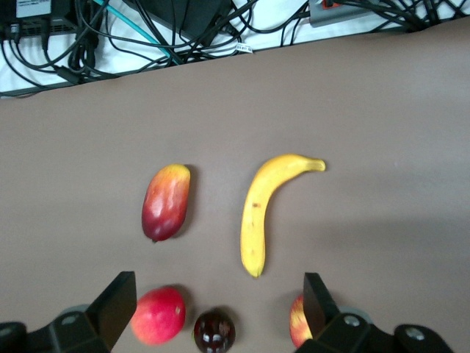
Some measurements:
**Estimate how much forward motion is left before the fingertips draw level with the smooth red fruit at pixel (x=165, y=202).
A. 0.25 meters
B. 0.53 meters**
A. 0.25 meters

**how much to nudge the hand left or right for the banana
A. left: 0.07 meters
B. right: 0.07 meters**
B. right: 0.07 meters

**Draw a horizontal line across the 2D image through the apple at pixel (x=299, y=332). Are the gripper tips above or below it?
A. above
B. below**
A. above

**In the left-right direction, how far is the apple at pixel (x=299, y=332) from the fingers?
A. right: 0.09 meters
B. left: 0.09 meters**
A. right: 0.09 meters

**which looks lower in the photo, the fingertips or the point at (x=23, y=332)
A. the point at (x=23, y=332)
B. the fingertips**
A. the point at (x=23, y=332)

